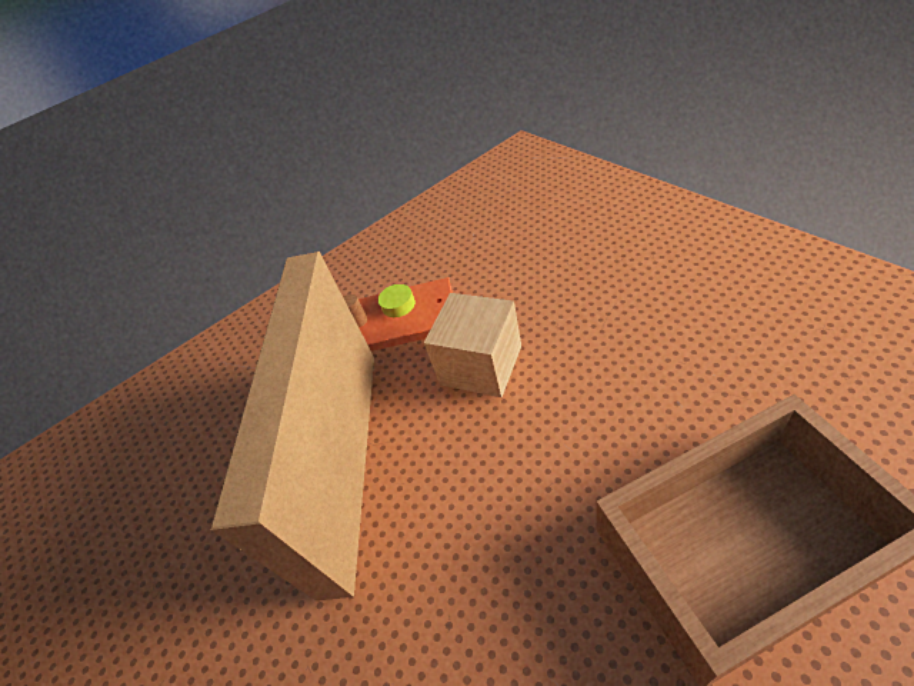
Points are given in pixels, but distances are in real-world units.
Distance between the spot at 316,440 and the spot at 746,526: 239 millimetres
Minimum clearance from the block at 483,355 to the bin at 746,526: 112 millimetres
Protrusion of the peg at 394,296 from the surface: 11 millimetres
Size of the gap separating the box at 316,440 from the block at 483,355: 55 millimetres
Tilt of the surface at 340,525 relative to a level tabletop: 90°
